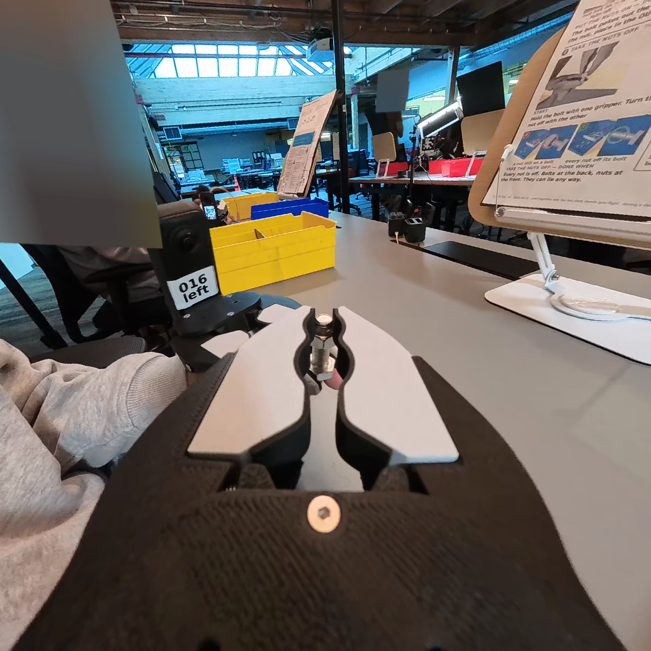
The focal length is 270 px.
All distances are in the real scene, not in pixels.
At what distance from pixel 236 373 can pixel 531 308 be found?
1.524ft

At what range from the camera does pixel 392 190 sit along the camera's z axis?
8.496 ft

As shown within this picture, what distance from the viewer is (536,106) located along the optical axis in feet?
1.145

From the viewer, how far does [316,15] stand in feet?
15.442

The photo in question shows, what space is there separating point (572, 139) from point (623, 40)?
95 millimetres

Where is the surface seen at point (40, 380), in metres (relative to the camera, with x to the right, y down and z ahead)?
(-0.290, 0.056, 0.279)

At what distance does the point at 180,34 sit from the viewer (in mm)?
4425

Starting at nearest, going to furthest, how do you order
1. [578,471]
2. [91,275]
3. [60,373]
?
[578,471], [60,373], [91,275]

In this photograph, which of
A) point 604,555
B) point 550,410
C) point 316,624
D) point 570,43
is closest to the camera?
point 316,624

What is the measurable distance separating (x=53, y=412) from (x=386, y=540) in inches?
13.80

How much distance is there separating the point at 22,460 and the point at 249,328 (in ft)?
0.650

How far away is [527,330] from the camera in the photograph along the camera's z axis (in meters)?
0.370

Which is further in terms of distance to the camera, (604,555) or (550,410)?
(550,410)

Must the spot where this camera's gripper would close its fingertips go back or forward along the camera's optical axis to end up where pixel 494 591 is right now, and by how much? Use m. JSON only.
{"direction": "back", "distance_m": 0.104}

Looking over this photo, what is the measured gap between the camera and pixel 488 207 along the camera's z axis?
1.297ft

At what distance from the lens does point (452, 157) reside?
274.5cm

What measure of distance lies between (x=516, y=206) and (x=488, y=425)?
1.296 ft

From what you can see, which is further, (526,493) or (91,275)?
(91,275)

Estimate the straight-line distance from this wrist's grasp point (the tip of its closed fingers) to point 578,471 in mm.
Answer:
240

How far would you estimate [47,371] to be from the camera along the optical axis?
29.3 cm

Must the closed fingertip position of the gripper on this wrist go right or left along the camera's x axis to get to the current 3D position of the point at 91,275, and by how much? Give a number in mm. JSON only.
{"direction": "left", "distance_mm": 766}

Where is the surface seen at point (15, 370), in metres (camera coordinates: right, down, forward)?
(-0.308, 0.045, 0.271)

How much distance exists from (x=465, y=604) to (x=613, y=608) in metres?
0.210

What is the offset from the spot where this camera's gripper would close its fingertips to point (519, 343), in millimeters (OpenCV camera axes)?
(248, 30, 203)

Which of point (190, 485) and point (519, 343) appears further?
point (519, 343)

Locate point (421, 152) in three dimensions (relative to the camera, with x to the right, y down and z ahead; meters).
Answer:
(0.984, -1.766, 2.787)

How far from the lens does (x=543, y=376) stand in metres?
0.298
